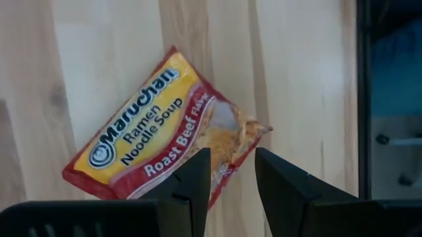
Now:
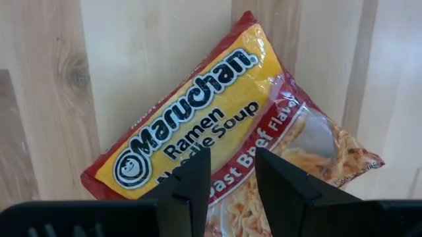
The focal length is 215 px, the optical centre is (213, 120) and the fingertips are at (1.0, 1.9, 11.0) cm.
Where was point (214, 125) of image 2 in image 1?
[155, 116]
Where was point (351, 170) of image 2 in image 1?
[251, 135]
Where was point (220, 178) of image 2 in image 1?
[166, 155]
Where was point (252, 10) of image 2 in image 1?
[175, 44]
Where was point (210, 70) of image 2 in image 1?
[150, 83]
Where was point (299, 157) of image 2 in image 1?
[217, 132]
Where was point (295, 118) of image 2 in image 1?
[207, 105]
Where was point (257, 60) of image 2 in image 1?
[179, 73]
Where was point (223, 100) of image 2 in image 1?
[159, 99]
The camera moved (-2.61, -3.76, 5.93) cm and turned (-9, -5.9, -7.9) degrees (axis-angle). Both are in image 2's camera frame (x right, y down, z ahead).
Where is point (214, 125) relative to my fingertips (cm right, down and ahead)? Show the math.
In image 1: (155, 116)
Lens distortion: small
With the camera's turn undone = (155, 116) rotated by (9, 5.9, 7.9) degrees = (181, 76)
Parallax in y = 76 - 125 = -49 px
Pixels from centre = 76 - 120 = -44 px
Depth = (focal length * move down - pixels from centre * move ahead) / parallax = (215 * (-3.76) - (-44) * 5.93) / (-49) = (-808.4 - (-260.92)) / (-49) = -547.48 / (-49) = 11.2 cm
Right of the camera = (x - centre x) * depth / focal length = (214 - 213) * 11.2 / 215 = 0.1 cm
Down from the camera = (y - centre y) * depth / focal length = (125 - 120) * 11.2 / 215 = 0.3 cm
From the fingertips = (right, down, depth) - fingertips = (0.1, 0.3, 11.2) - (1.0, 1.9, 11.0) = (-0.9, -1.6, 0.2) cm
Would the fingertips close on that exact spot? maybe
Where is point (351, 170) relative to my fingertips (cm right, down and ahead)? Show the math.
In image 1: (251, 135)
Lens distortion: small
With the camera's turn undone = (251, 135) rotated by (9, 5.9, 7.9) degrees = (274, 108)
Parallax in x = 274 - 351 = -77 px
Pixels from centre = 274 - 213 = 61 px
Depth = (focal length * move right - pixels from centre * move ahead) / parallax = (215 * (-2.61) - 61 * 5.93) / (-77) = (-561.15 - 361.73) / (-77) = -922.88 / (-77) = 12.0 cm
Right of the camera ≈ 7.9 cm
Down from the camera ≈ 2.8 cm
From the fingertips = (right, down, depth) - fingertips = (7.9, 2.8, 12.0) - (1.0, 1.9, 11.0) = (6.9, 0.9, 1.0) cm
Would the fingertips close on that exact spot? no
